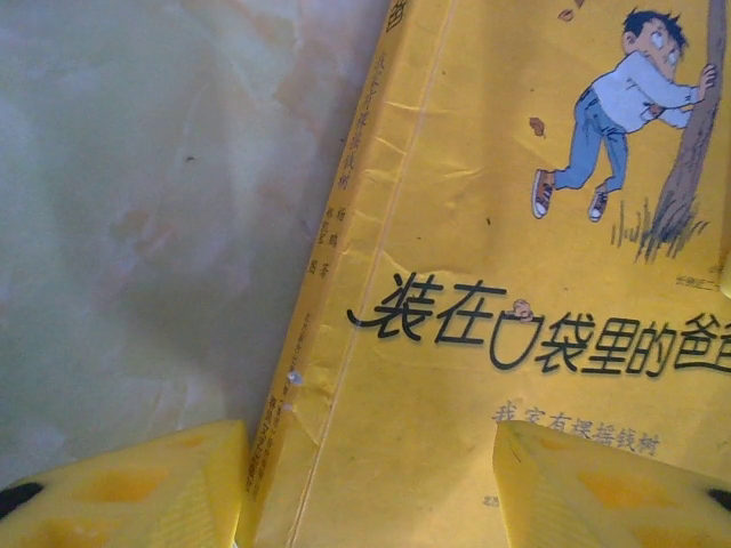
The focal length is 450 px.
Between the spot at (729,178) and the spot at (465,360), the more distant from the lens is the spot at (729,178).
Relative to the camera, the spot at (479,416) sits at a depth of ten centimetres.
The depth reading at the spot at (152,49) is nine centimetres.
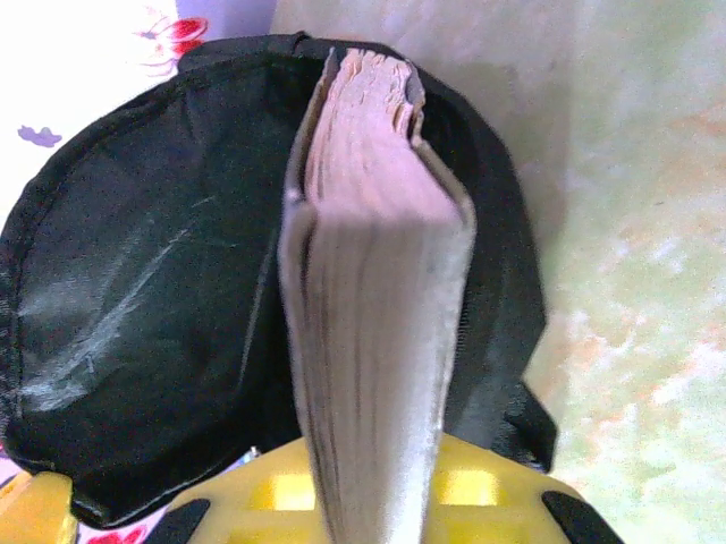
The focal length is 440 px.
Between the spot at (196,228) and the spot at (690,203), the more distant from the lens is the spot at (196,228).
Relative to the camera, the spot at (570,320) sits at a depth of twenty-two centimetres.
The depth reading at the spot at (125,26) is forty-three centimetres.
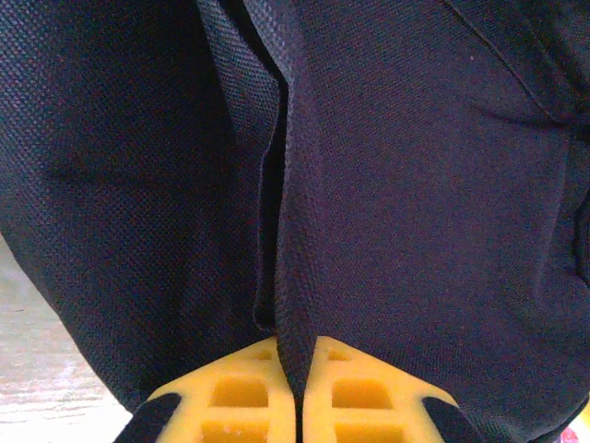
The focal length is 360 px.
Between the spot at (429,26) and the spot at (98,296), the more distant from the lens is the spot at (429,26).
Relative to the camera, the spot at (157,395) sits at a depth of six centimetres.
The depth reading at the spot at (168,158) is ten centimetres.
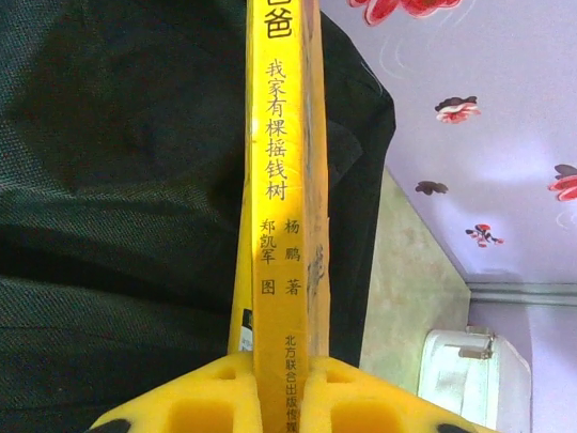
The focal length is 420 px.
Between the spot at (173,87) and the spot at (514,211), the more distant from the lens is the spot at (514,211).
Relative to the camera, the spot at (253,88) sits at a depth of eight centimetres.
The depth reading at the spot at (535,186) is fifty-two centimetres.
